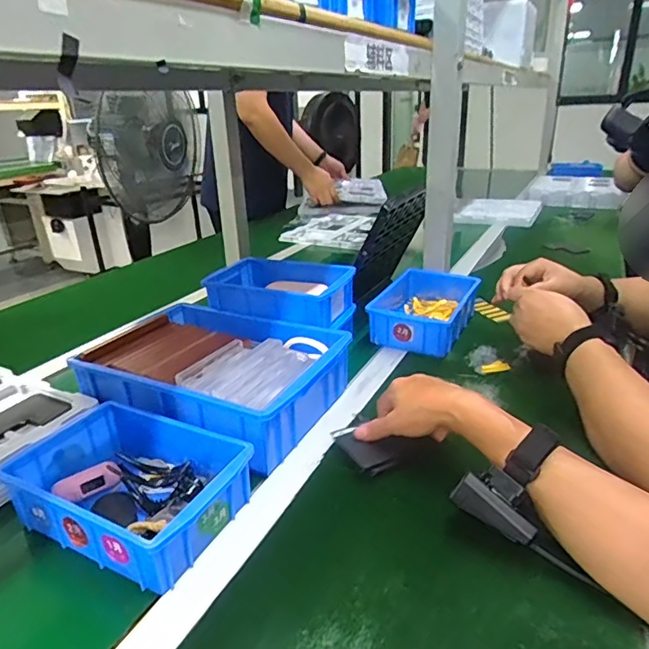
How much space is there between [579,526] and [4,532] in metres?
0.499

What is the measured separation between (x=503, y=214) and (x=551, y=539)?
1583mm

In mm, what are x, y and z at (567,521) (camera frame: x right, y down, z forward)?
(193, 156, 398)

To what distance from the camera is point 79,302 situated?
1.051m

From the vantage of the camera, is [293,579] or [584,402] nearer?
[293,579]

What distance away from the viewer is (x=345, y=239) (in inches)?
57.60

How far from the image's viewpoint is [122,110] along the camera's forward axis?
1.304 metres

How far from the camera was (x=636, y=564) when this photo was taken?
0.364 m

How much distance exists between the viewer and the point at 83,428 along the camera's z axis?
0.534 m

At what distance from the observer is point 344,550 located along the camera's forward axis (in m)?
0.447

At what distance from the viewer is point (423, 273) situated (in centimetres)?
94.0

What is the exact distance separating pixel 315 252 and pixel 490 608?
112.5 centimetres

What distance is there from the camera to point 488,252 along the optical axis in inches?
56.74

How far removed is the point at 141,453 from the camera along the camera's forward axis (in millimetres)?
560

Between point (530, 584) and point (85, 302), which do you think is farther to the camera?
point (85, 302)

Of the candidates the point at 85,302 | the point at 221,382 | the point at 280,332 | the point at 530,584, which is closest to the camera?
the point at 530,584

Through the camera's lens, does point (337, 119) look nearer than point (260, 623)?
No

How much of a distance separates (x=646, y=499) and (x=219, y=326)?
564 millimetres

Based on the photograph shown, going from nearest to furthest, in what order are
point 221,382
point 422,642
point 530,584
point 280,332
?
1. point 422,642
2. point 530,584
3. point 221,382
4. point 280,332

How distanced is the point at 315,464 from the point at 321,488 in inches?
1.42

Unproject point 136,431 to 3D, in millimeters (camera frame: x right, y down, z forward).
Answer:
(-204, 117, 554)

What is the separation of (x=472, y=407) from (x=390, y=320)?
0.326 m

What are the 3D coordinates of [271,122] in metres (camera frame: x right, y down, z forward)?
(-0.157, -0.602, 1.498)
